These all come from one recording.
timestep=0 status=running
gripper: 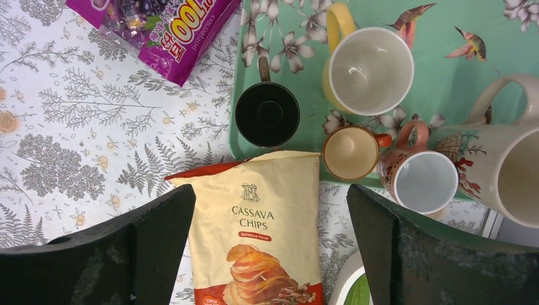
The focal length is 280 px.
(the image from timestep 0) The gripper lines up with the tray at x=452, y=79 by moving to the right.
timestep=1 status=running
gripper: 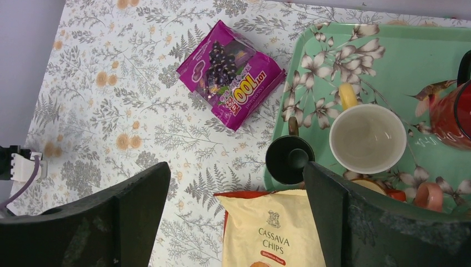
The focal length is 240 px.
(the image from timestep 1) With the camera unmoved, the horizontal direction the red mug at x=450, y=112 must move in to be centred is left.
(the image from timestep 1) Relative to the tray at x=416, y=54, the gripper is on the left.
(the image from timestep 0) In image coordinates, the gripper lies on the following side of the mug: left.
